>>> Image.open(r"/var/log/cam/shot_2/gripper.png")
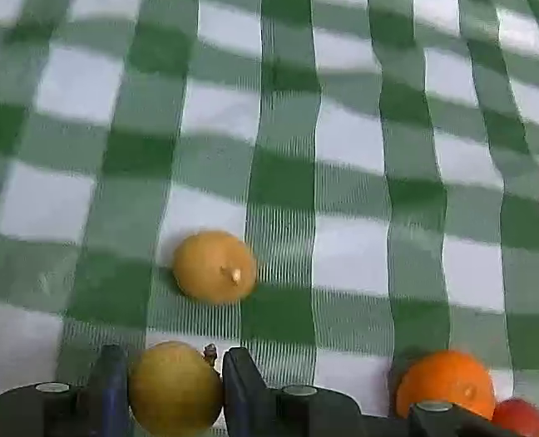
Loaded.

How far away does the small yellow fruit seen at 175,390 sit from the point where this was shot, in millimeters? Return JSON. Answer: {"result_mm": 136}
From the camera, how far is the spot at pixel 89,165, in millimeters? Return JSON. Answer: {"result_mm": 229}
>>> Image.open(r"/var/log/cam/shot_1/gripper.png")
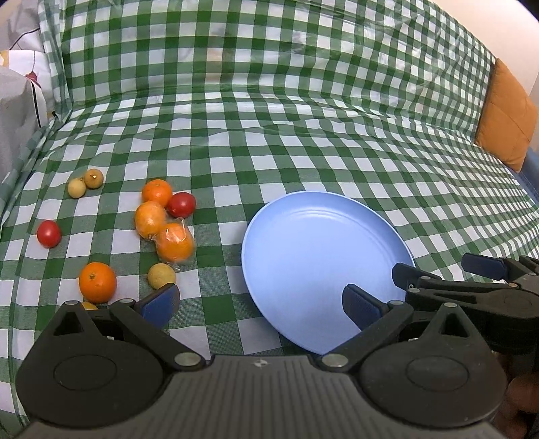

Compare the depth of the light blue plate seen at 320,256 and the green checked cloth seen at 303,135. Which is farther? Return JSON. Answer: {"result": "green checked cloth"}
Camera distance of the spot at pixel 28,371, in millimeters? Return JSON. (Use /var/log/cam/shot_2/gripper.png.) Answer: {"result_mm": 185}
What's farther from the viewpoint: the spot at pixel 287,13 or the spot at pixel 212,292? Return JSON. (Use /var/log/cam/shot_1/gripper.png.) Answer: {"result": "spot at pixel 287,13"}
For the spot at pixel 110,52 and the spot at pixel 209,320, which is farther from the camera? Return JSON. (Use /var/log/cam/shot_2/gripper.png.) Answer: {"result": "spot at pixel 110,52"}
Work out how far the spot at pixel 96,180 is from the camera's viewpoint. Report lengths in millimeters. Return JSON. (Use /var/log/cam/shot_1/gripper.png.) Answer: {"result_mm": 264}
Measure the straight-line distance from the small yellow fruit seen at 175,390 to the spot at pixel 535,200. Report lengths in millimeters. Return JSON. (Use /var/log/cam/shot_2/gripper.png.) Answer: {"result_mm": 224}
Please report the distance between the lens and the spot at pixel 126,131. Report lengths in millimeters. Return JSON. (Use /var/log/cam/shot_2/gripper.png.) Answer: {"result_mm": 241}
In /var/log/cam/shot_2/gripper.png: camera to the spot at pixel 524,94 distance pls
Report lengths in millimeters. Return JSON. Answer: {"result_mm": 332}
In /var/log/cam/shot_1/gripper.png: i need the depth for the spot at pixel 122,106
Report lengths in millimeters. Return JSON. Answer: {"result_mm": 409}
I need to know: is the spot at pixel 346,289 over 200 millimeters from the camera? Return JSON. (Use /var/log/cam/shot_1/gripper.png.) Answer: {"result": false}
